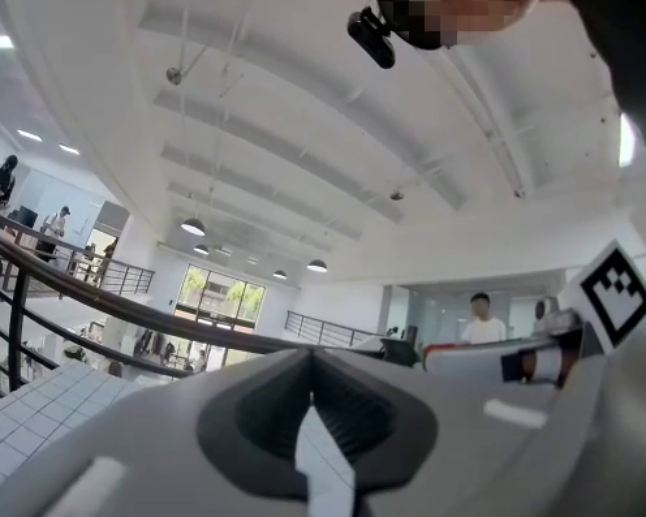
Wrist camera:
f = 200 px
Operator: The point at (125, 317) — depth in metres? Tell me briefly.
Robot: 0.52 m.
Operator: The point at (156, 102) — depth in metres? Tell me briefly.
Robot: 1.99 m.
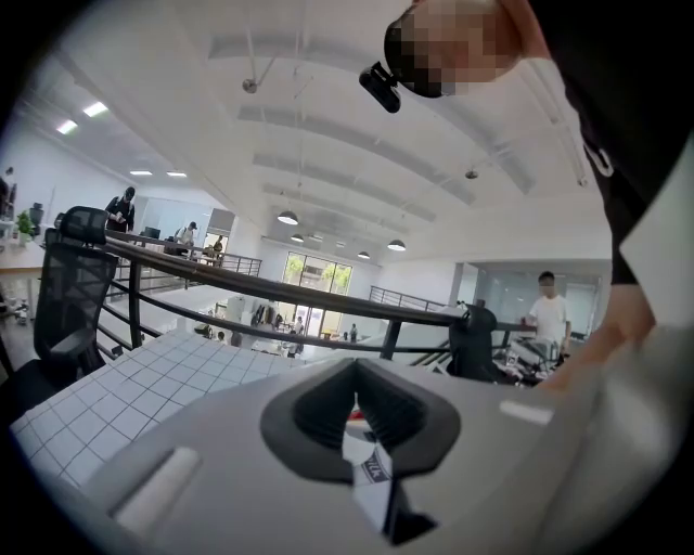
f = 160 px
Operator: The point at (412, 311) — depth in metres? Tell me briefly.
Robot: 0.80 m.
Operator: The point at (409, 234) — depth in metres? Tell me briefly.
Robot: 5.73 m.
